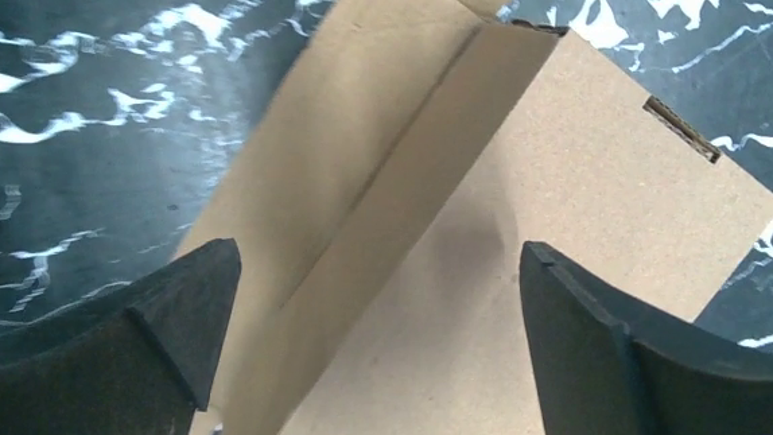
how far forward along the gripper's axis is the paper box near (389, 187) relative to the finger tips 4.1 centimeters
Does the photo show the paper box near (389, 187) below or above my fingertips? above
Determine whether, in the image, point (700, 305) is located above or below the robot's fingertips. below
